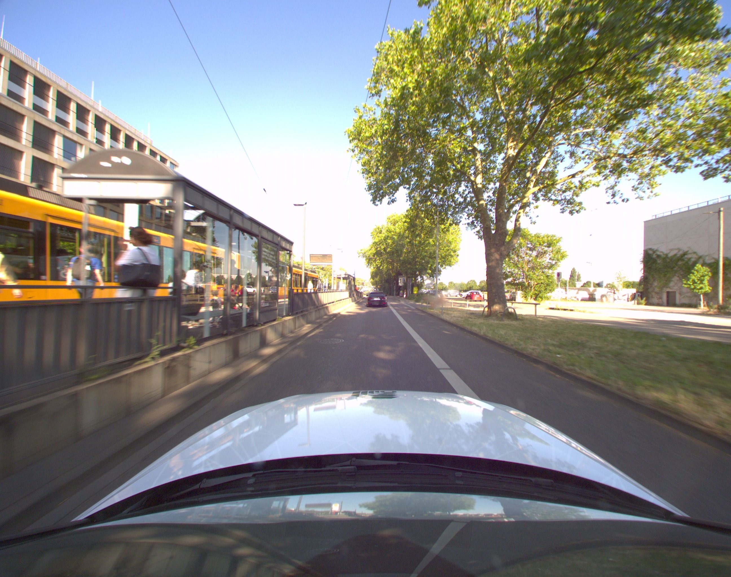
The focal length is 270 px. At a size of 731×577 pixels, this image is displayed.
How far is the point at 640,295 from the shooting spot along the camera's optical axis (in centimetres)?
3828

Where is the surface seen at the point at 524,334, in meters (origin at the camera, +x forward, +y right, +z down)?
(8.33, 4.70, 1.44)

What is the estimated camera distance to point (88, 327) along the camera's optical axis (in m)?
2.77

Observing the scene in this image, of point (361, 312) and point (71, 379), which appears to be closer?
point (71, 379)

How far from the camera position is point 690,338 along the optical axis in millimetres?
7731

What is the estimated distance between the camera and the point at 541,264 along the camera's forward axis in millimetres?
32157

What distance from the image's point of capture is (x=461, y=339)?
8.17 meters

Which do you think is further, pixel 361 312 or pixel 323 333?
pixel 361 312

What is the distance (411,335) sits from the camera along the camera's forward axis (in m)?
8.86

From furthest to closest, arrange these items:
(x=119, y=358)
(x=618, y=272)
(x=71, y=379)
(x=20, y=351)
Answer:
(x=618, y=272)
(x=119, y=358)
(x=71, y=379)
(x=20, y=351)

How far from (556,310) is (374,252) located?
37.9m

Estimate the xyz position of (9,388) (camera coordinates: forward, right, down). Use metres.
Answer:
(2.16, -2.85, 0.79)

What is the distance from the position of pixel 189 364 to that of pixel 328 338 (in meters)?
4.81

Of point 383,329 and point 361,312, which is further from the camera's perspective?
point 361,312

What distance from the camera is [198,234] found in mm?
7343

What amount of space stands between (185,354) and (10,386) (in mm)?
1844

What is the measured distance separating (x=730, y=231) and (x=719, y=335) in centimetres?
4679

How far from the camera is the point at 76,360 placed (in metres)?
2.67

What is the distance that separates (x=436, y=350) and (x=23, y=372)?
6.37 m

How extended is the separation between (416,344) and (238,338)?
14.3 feet

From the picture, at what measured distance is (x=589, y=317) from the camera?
48.4 ft

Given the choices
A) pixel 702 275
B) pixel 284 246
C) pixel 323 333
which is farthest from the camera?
pixel 702 275

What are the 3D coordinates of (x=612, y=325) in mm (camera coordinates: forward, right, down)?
(10539, 9315, 1480)
